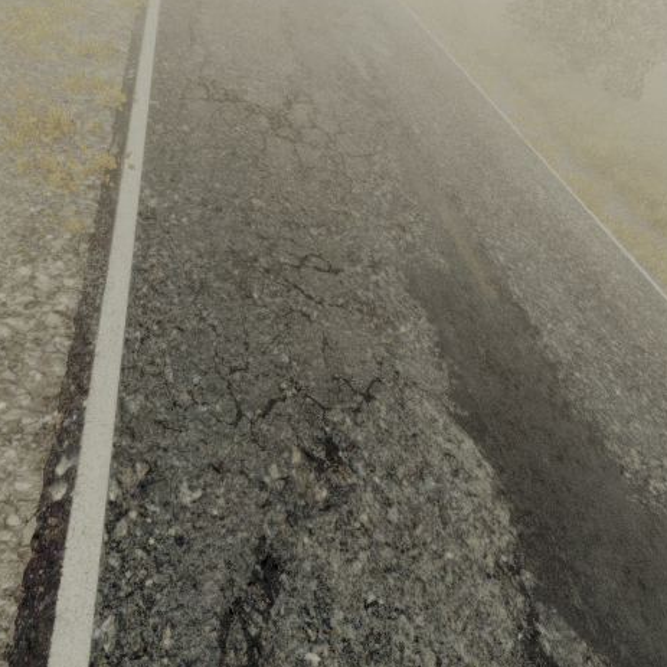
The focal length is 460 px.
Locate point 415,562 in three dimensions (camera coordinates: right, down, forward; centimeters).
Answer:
(46, 133, 294)

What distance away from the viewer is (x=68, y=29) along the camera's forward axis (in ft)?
18.1

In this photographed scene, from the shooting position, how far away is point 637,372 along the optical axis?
17.1 feet

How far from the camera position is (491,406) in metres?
3.97

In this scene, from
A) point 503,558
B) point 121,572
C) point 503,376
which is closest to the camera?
point 121,572

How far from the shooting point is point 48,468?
254 centimetres

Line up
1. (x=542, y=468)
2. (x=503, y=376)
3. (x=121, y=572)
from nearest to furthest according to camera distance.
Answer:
1. (x=121, y=572)
2. (x=542, y=468)
3. (x=503, y=376)

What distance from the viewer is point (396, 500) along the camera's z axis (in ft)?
10.2

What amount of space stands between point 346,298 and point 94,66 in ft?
14.5

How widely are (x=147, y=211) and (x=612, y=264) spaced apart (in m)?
6.37

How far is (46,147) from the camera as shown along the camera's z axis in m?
4.04

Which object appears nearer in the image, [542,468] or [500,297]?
[542,468]

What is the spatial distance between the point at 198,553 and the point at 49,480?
908 millimetres

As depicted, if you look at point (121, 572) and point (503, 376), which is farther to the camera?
point (503, 376)

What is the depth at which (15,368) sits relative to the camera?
279 centimetres

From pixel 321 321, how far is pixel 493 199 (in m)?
4.04

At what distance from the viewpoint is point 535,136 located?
10.3 metres

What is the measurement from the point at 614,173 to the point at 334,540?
34.1 ft

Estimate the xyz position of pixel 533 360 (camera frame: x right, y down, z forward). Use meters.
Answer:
(1.85, 0.23, 4.56)

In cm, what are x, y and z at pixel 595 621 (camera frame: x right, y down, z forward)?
(158, 173, 318)

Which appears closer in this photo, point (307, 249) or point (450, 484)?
point (450, 484)

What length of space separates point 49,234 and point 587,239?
7.04 meters

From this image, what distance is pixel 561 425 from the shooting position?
416cm
